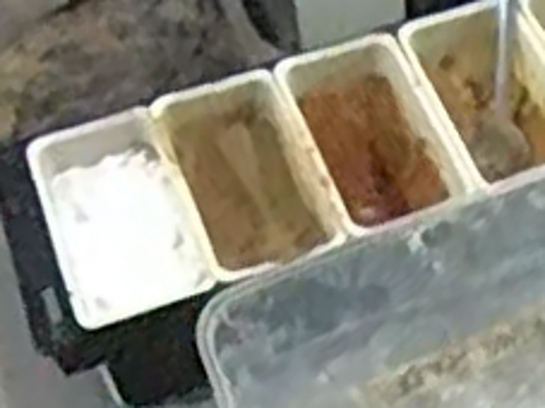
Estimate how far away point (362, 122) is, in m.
0.749
